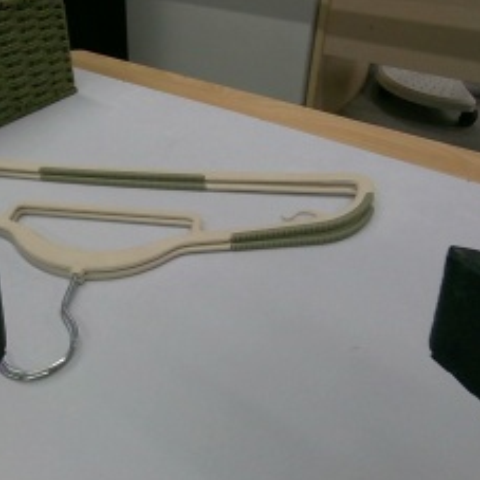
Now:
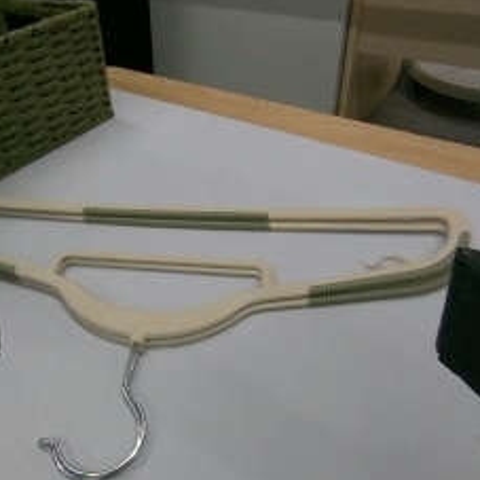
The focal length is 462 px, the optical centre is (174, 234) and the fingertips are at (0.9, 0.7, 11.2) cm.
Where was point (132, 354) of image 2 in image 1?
[70, 284]
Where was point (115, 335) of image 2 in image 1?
[57, 268]
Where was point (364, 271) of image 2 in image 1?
[280, 222]
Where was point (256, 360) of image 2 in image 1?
[180, 290]
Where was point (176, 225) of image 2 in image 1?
[123, 183]
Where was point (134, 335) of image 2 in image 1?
[74, 268]
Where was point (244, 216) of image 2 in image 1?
[183, 177]
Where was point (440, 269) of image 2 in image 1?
[346, 222]
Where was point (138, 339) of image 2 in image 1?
[77, 271]
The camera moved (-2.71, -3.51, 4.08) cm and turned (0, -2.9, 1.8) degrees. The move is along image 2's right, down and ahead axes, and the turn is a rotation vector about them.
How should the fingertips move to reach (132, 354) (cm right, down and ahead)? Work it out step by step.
In image 1: (70, 284)
Lens distortion: small
Corrected for the turn = (70, 284) rotated by (0, 2.9, -1.8) degrees = (96, 286)
Parallax in y = 286 - 354 = -68 px
Pixels from centre = 286 - 234 = 52 px
Depth = (focal length * move down - pixels from centre * move ahead) / parallax = (462 * (-3.51) - 52 * 4.08) / (-68) = (-1621.62 - 212.16) / (-68) = -1833.78 / (-68) = 27.0 cm
Right of the camera = (x - centre x) * depth / focal length = (132 - 174) * 27.0 / 462 = -2.5 cm
Down from the camera = (y - centre y) * depth / focal length = (354 - 234) * 27.0 / 462 = 7.0 cm
From the fingertips = (right, down, depth) - fingertips = (-2.5, 7.0, 27.0) - (0.9, 0.7, 11.2) = (-3.4, 6.3, 15.8) cm
If I closed now, would that point be between the fingertips? no
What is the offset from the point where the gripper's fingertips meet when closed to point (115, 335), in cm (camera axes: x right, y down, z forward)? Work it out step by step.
In image 1: (57, 268)
Lens distortion: small
Corrected for the turn = (57, 268) rotated by (0, 2.9, -1.8) degrees = (83, 271)
Parallax in y = 271 - 335 = -64 px
Pixels from centre = 271 - 234 = 37 px
Depth = (focal length * move down - pixels from centre * move ahead) / parallax = (462 * (-3.51) - 37 * 4.08) / (-64) = (-1621.62 - 150.96) / (-64) = -1772.58 / (-64) = 27.7 cm
Right of the camera = (x - centre x) * depth / focal length = (115 - 174) * 27.7 / 462 = -3.5 cm
Down from the camera = (y - centre y) * depth / focal length = (335 - 234) * 27.7 / 462 = 6.1 cm
From the fingertips = (right, down, depth) - fingertips = (-3.5, 6.1, 27.7) - (0.9, 0.7, 11.2) = (-4.4, 5.4, 16.5) cm
If I closed now, would that point be between the fingertips? no
